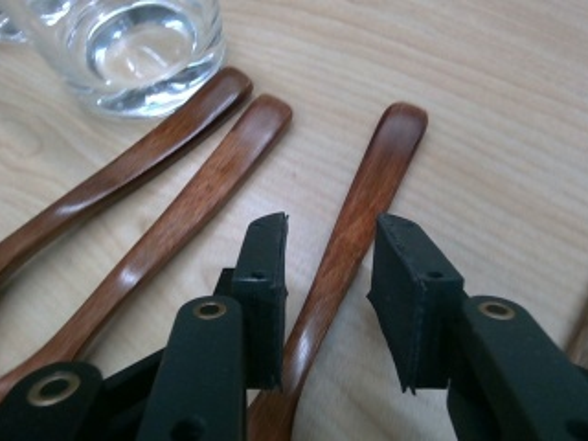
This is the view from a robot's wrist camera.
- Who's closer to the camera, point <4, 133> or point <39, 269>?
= point <39, 269>
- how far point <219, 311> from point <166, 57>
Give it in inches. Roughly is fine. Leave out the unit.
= 4
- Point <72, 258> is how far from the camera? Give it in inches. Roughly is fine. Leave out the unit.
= 5
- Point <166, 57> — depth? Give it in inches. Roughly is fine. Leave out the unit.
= 6
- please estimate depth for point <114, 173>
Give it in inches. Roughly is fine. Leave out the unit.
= 5
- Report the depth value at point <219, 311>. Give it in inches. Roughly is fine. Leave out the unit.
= 3
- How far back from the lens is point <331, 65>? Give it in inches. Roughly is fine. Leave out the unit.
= 6
